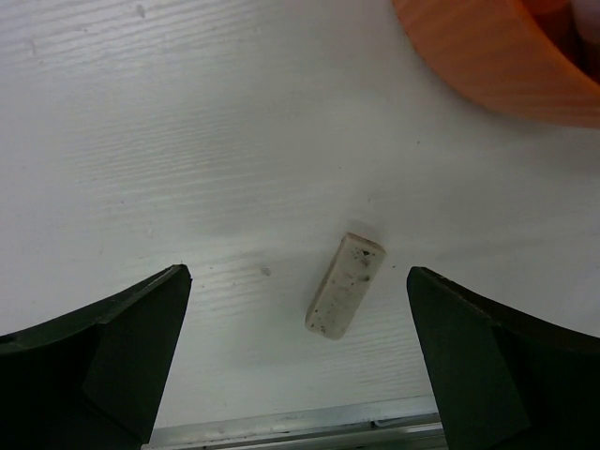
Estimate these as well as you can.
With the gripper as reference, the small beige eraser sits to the right.
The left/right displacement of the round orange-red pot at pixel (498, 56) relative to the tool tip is 5.2 centimeters to the right.
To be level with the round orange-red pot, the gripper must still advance 1.2 centimeters.
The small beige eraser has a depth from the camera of 17.6 centimeters.
